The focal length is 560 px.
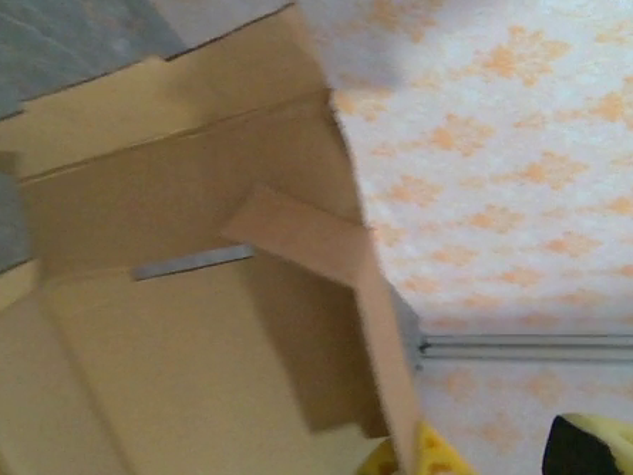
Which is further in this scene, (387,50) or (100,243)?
(387,50)

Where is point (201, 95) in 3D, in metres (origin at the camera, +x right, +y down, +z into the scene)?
(-0.043, -0.053, 0.207)

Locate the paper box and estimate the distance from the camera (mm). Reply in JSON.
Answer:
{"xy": [168, 366], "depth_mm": 263}

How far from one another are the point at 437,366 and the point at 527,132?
0.538 m

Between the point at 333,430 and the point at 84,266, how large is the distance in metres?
0.143

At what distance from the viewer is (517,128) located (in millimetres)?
471

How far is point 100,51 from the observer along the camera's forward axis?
0.343m

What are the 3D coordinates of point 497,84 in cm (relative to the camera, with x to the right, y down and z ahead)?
(13.3, -11.4, 43.0)

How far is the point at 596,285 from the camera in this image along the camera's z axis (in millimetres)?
694

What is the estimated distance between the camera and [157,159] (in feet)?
0.741

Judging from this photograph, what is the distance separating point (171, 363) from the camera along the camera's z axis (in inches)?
10.33

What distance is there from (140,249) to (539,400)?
752mm

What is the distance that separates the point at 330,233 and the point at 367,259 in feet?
0.054

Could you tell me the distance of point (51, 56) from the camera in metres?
0.309

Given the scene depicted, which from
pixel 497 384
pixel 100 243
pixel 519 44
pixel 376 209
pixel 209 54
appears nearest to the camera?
pixel 209 54

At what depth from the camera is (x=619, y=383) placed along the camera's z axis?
0.802 metres

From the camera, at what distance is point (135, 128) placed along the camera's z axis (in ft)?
0.710

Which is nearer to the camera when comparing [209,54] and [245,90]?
[209,54]
